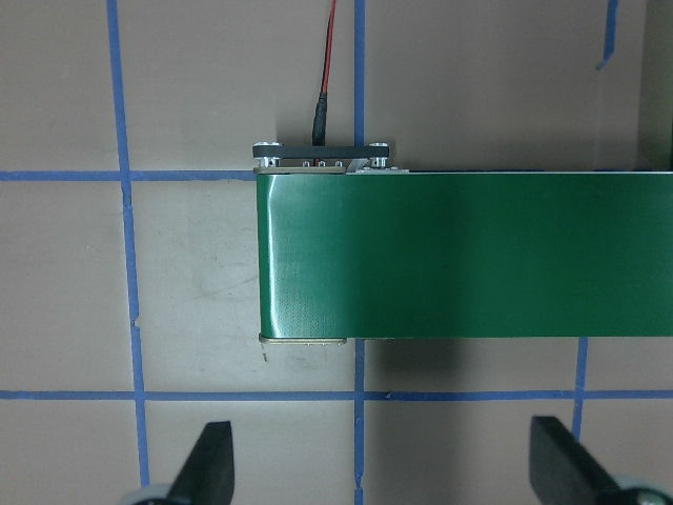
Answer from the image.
[request] Depth to the spot at pixel (x=329, y=179), please. In centimeters, please. Number only.
[reply] 42.6
[request] distance from camera to the spot at pixel (x=548, y=123) in centimeters? Number only.
[reply] 49.0
[request] Give the 3D distance separating the spot at pixel (x=548, y=123) and the spot at pixel (x=168, y=399). In centimeters, please. Number only.
[reply] 49.5
